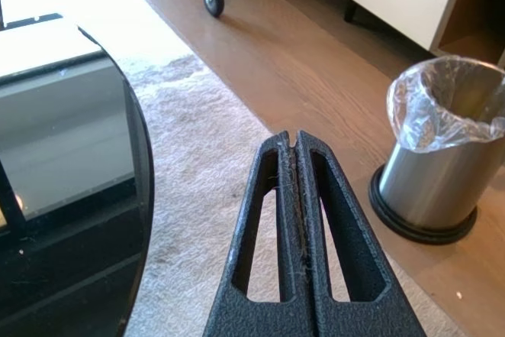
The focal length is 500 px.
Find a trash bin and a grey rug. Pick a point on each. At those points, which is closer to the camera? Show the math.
Trash bin: at (461, 123), depth: about 79.7 cm
Grey rug: at (197, 115), depth: about 124.0 cm
Depths: 79.7 < 124.0
Closer to the camera: trash bin
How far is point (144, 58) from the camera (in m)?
1.392
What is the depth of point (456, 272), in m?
0.982
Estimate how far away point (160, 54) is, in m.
1.410
